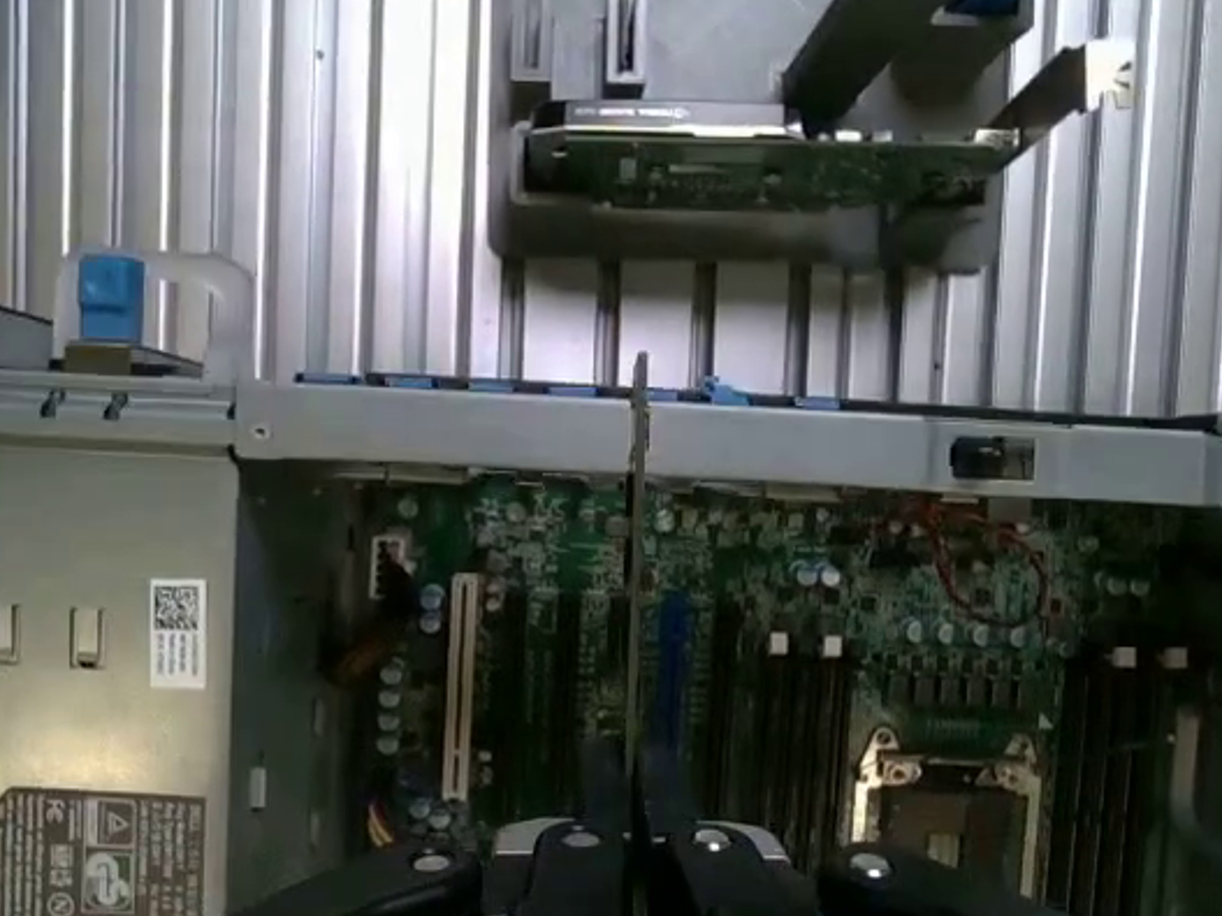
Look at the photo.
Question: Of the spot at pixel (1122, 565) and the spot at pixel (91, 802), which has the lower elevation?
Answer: the spot at pixel (1122, 565)

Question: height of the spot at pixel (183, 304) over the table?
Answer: 0.0 cm

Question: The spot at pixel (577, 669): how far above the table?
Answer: 1.9 cm

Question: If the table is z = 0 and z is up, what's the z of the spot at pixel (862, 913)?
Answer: 28.2 cm

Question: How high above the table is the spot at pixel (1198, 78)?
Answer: 0.0 cm

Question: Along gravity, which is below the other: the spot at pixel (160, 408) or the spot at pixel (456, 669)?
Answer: the spot at pixel (456, 669)

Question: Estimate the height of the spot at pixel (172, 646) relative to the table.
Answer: 16.5 cm

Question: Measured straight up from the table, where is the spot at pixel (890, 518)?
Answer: 2.2 cm

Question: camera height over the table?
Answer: 37.7 cm

